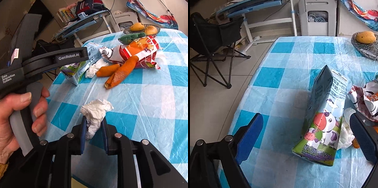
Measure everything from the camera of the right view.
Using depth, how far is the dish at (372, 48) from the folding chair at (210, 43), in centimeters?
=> 90.8
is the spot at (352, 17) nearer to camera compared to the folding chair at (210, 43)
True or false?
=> false
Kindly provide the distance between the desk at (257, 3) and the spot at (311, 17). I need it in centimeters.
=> 52.4
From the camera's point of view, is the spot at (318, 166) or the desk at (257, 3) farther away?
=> desk at (257, 3)
